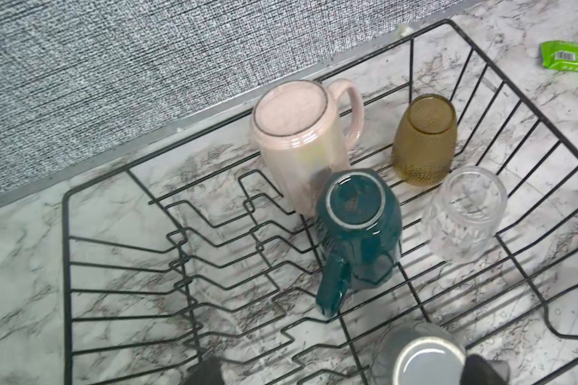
Input: If each object's y is its pixel distance from the top edge of the image, which is nearer zero, the amber tumbler or the dark teal mug at (x=358, y=206)?
Output: the amber tumbler
Input: If this photo were flipped top-to-bottom, would the amber tumbler appear to the left or right of the tall pale pink mug at (x=305, y=145)?
Output: right
Input: Turn the picture upside down. Is the amber tumbler now to the left or right of the tall pale pink mug at (x=305, y=145)?
Output: left
Input: Which way should the camera pan to push the dish rack at (x=194, y=260) further from the centre of the view, right or left?
Output: right
